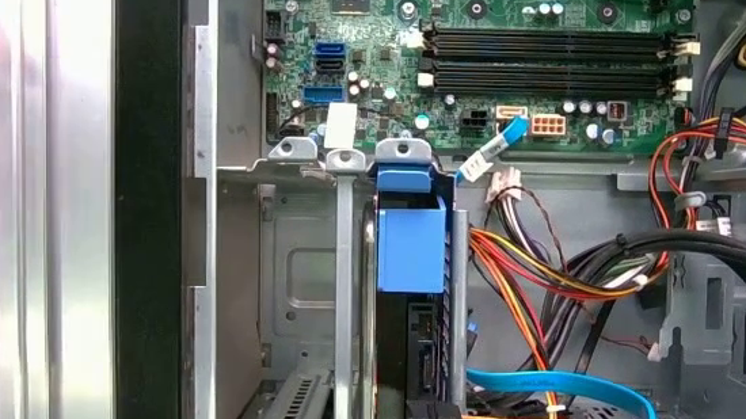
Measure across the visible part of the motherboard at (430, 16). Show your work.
Real span ≈ 24.1 cm
Opposite edges: (265, 14), (691, 21)
Span in pixels = √((691 - 265)² + (21 - 14)²) = 426 px
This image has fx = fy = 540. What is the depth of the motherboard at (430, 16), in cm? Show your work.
Depth = focal length × real span / span in pixels = 540 × 24.1 / 426 = 30.5 cm
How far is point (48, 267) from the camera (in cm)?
32.7
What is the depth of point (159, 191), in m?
0.151
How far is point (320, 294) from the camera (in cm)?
32.3
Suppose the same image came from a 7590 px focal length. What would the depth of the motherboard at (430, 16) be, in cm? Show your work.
Depth = focal length × real span / span in pixels = 7590 × 24.1 / 426 = 429.4 cm
